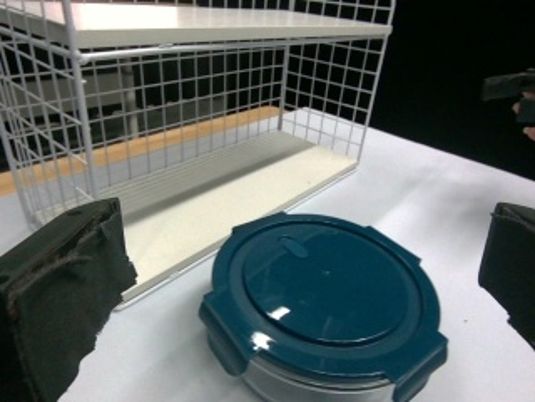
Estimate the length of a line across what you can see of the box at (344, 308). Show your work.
Real span ≈ 14.6 cm
Opposite edges: (199, 308), (438, 308)
Span in pixels = 438 - 199 = 239 px
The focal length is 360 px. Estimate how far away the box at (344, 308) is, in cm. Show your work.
Distance = focal length · real span / span in pixels = 360 · 14.6 / 239 = 22.0 cm
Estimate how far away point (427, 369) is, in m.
0.19
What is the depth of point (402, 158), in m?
0.60
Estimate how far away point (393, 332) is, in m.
0.21
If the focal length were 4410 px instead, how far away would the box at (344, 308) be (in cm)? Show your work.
Distance = focal length · real span / span in pixels = 4410 · 14.6 / 239 = 269.4 cm
